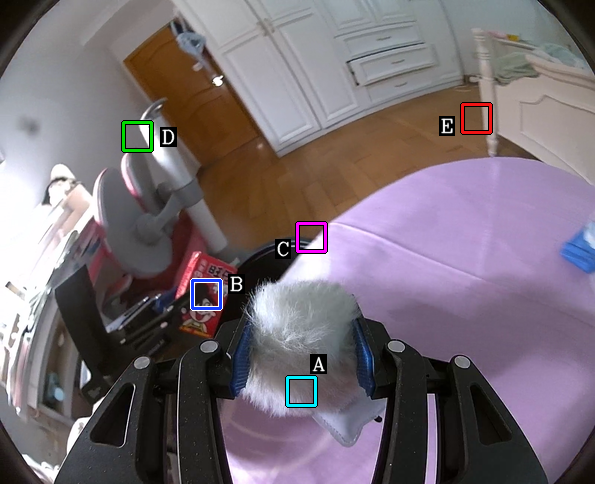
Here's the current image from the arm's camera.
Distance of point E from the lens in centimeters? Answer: Approximately 106.3 centimetres.
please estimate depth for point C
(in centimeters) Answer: Approximately 106.7 centimetres.
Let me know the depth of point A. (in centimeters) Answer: Approximately 8.9 centimetres.
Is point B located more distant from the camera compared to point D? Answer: Nope.
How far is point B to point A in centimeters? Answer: Approximately 16.8 centimetres.
